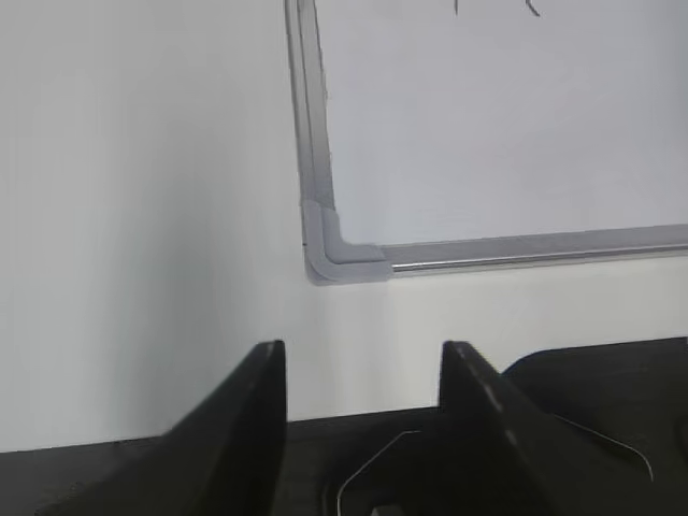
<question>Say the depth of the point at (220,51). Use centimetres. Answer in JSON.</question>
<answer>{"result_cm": 33.7}</answer>
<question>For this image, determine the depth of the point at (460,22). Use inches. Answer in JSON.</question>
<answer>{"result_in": 13.7}</answer>
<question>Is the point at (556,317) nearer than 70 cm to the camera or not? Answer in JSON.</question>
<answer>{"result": true}</answer>
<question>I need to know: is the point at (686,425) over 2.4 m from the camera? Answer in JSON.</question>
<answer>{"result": false}</answer>
